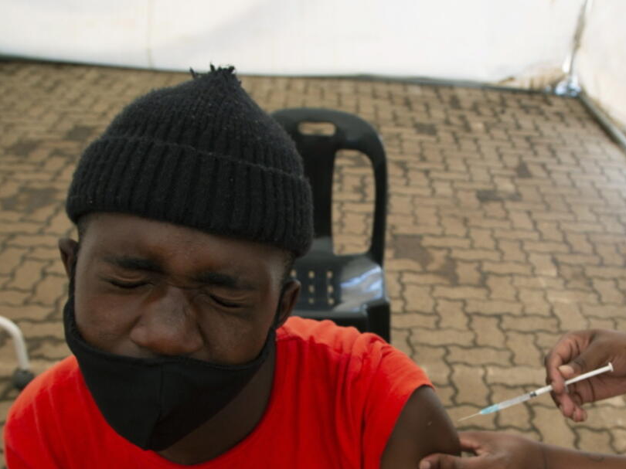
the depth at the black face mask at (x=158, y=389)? 952 mm
